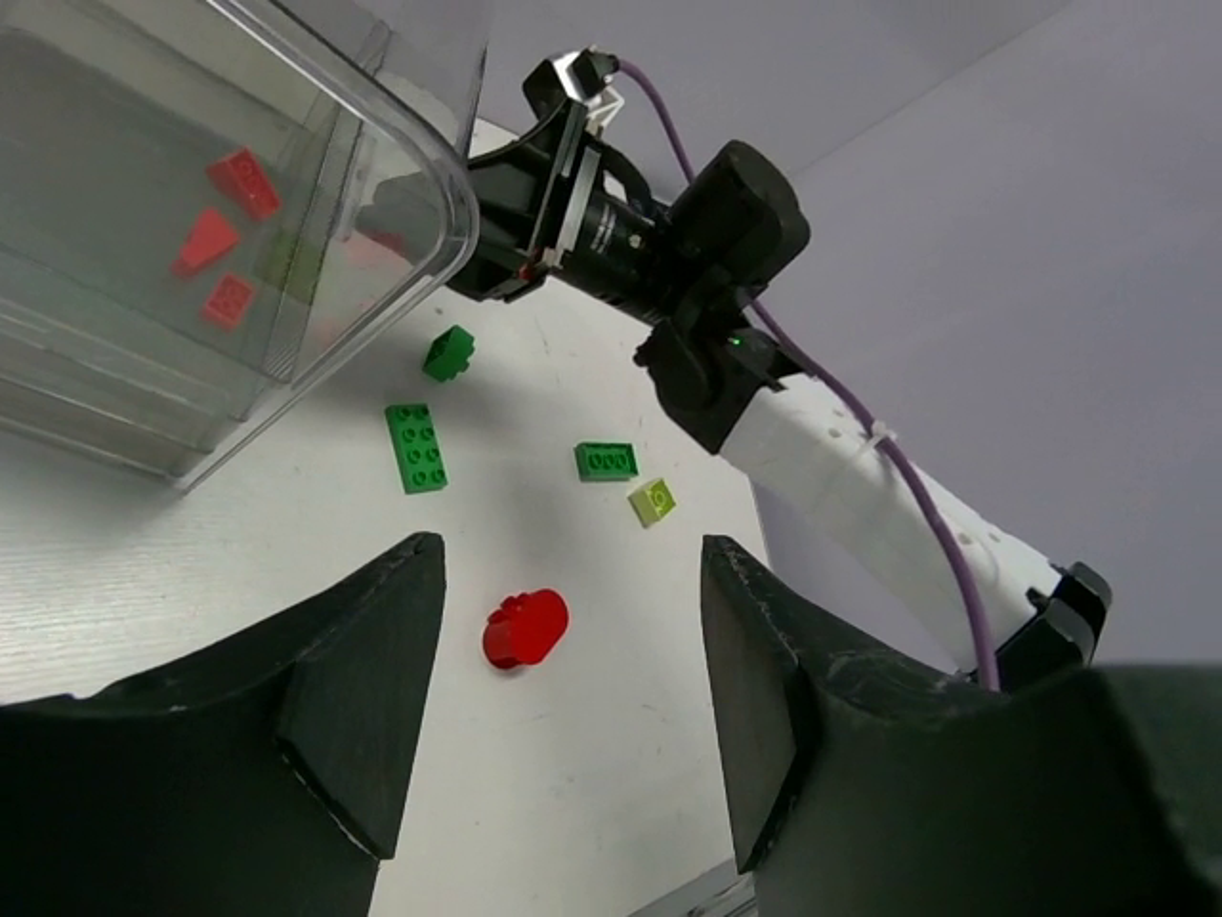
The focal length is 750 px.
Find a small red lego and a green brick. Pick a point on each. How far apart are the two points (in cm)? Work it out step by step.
Small red lego: at (527, 625), depth: about 53.5 cm
Green brick: at (417, 449), depth: about 54.1 cm
Offset across the image: about 14.9 cm
Depth offset = 54.1 - 53.5 = 0.6 cm
Distance = sqrt(offset across the image^2 + depth offset^2) = sqrt(14.9^2 + 0.6^2) = 14.9 cm
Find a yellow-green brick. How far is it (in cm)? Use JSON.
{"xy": [652, 501], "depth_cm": 68.8}
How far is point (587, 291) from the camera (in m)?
0.453
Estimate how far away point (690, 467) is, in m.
0.776
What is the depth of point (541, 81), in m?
0.449
